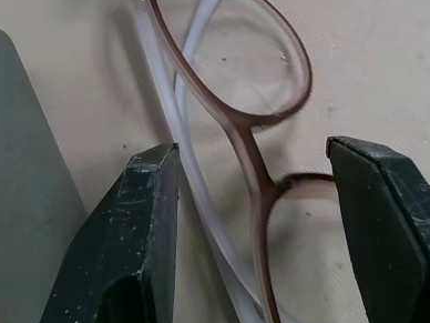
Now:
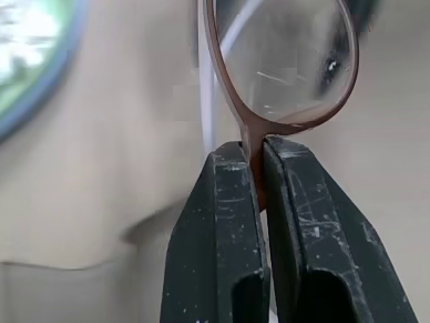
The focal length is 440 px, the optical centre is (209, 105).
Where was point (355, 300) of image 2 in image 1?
on the gripper
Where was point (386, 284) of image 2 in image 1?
on the gripper
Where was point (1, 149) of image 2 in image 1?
out of view
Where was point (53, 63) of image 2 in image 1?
out of view
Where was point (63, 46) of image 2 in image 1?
out of view
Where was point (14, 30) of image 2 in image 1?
out of view
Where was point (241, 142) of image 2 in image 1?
on the gripper
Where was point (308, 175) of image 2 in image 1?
on the gripper
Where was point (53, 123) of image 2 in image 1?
out of view
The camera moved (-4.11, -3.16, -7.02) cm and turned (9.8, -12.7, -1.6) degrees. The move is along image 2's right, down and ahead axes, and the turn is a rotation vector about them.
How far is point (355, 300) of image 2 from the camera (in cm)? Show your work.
Same point in image 1: it moves with the camera, so can't triangulate
Depth by eye ≈ 5.8 cm
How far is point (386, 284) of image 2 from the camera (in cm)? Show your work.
Same point in image 1: it moves with the camera, so can't triangulate
Depth by eye ≈ 6.0 cm
